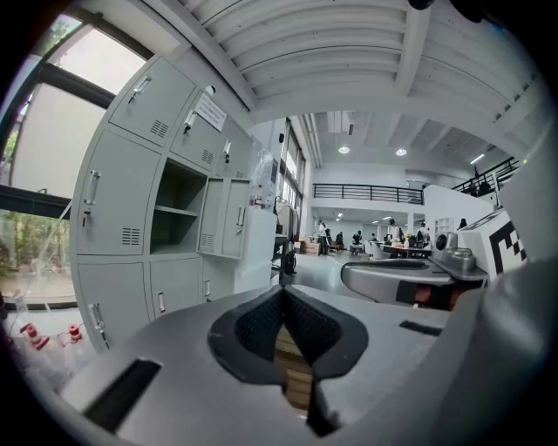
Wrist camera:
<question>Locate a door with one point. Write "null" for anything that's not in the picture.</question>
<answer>[221, 229]</answer>
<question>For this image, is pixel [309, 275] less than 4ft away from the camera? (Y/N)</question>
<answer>N.</answer>
